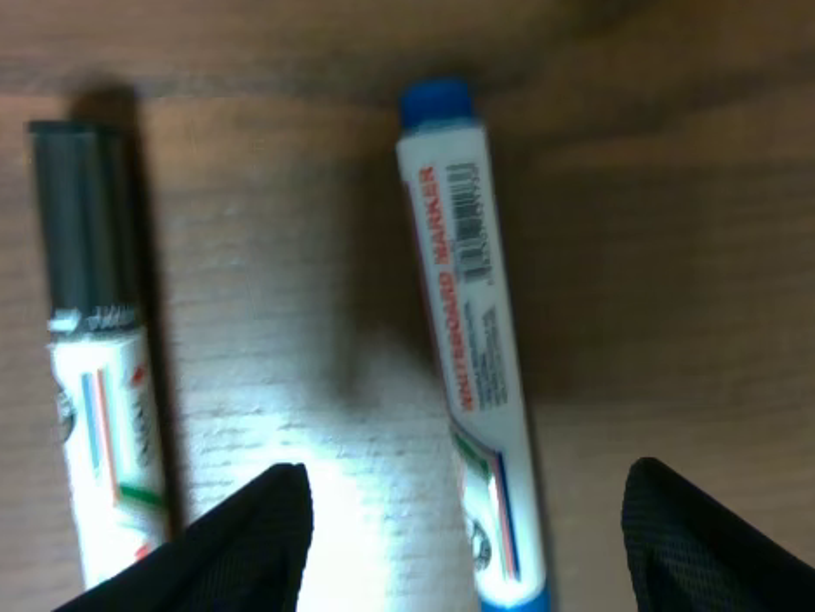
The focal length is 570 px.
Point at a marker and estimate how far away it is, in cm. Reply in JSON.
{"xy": [442, 145], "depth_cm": 9.8}
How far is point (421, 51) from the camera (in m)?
0.108
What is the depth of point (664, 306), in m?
0.120
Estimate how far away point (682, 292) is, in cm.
12.0
